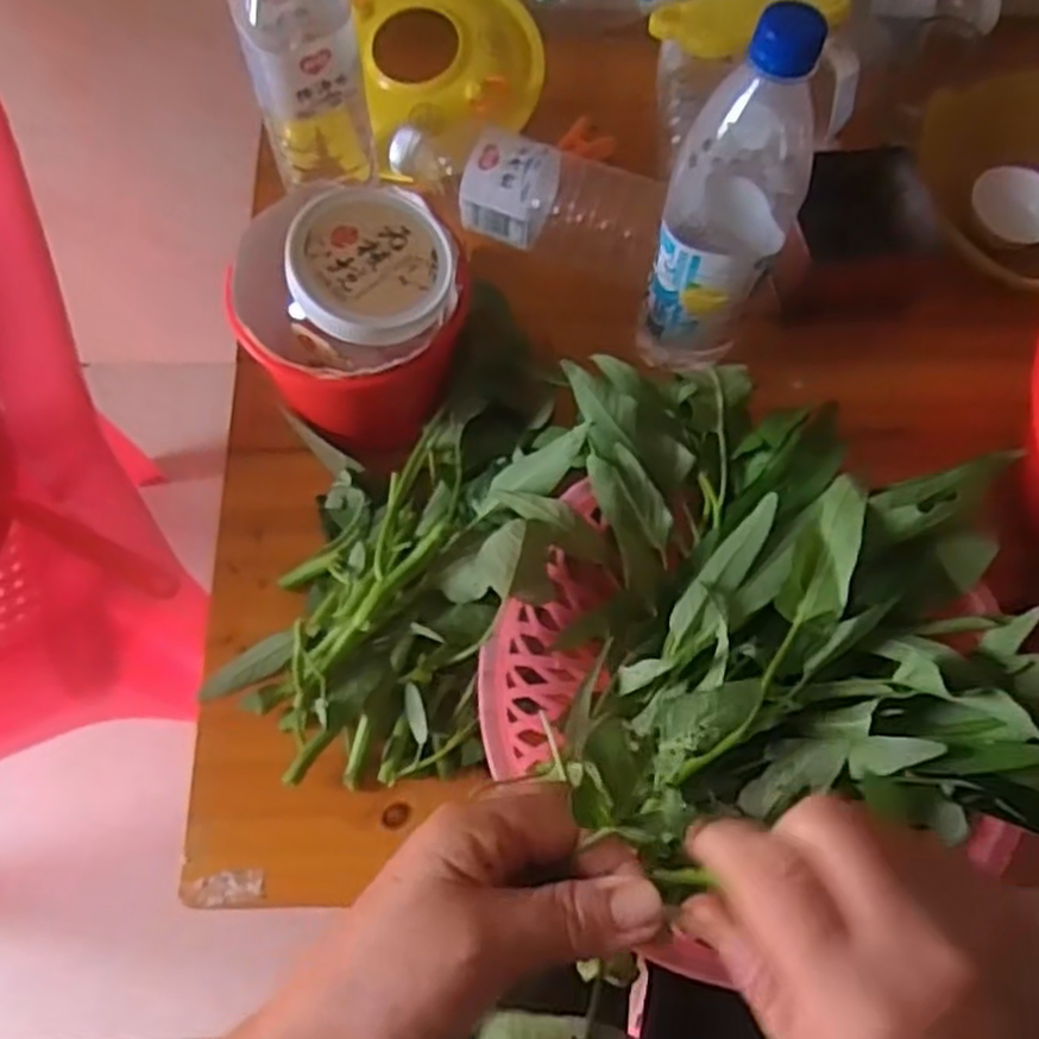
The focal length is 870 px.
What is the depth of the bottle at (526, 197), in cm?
59.9
